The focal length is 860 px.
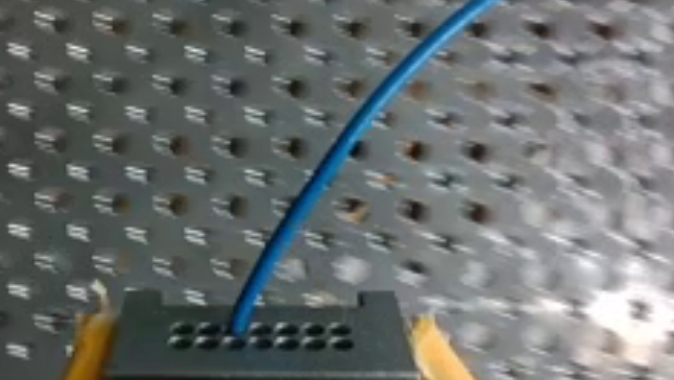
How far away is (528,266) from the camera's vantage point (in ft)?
0.942

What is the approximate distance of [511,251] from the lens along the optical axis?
0.943ft

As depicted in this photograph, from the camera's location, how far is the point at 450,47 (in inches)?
11.44

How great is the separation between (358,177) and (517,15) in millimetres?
73

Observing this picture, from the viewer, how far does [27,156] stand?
11.16 inches

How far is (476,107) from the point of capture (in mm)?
290

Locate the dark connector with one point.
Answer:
[257,361]

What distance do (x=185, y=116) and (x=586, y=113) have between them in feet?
0.426

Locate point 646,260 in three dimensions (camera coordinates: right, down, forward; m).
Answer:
(0.098, 0.023, 0.289)

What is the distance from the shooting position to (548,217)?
28.9 cm

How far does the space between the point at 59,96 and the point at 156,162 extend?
0.040 meters

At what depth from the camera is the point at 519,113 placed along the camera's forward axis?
0.952ft

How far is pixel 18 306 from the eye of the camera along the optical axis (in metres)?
0.280

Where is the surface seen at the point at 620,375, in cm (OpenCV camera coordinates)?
(9.0, 5.9, 28.6)

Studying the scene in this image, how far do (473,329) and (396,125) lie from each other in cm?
7.1
